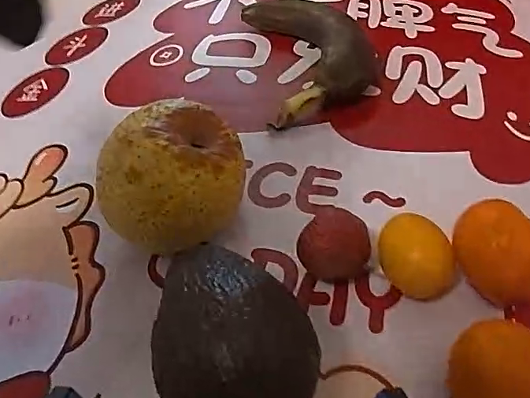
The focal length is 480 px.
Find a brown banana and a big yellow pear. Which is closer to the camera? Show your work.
Brown banana: at (324, 47), depth ≈ 27.3 cm
Big yellow pear: at (171, 175), depth ≈ 18.4 cm
Compare the depths: 18.4 < 27.3
Closer to the camera: big yellow pear
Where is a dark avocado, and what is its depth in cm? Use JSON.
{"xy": [231, 351], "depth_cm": 14.4}
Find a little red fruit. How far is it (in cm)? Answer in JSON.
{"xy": [332, 238], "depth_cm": 19.1}
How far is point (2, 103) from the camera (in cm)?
33.8
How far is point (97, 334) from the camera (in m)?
0.207
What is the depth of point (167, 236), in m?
0.197
